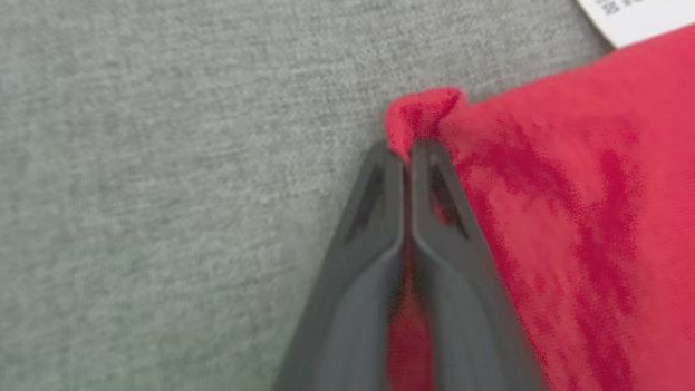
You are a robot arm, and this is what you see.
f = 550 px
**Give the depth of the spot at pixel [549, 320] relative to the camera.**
roughly 88 mm

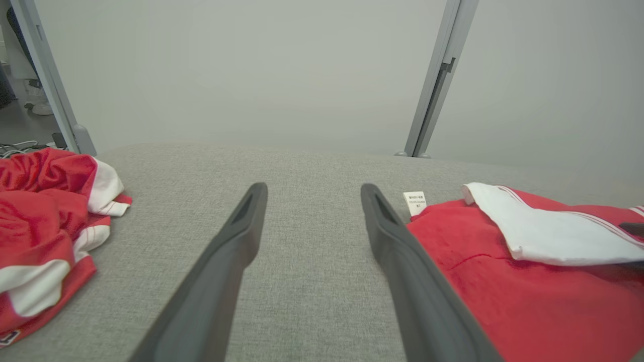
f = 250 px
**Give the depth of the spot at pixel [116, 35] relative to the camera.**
roughly 590 mm

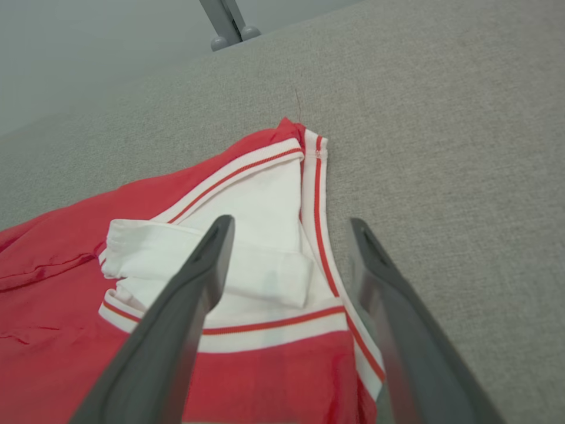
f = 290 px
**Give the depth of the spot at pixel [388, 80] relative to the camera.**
roughly 224 mm

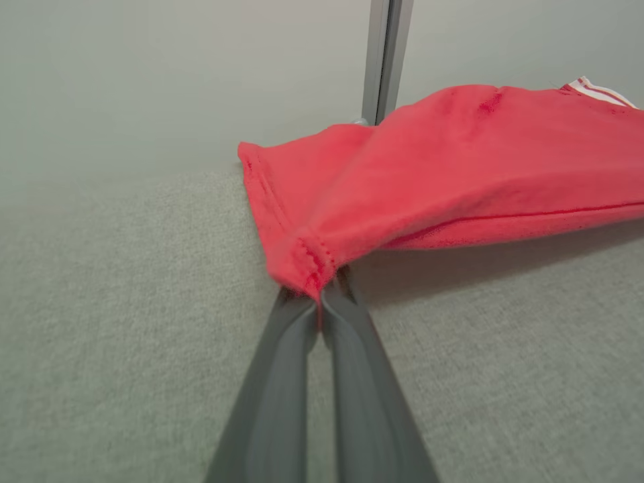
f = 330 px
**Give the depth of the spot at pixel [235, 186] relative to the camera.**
roughly 232 mm

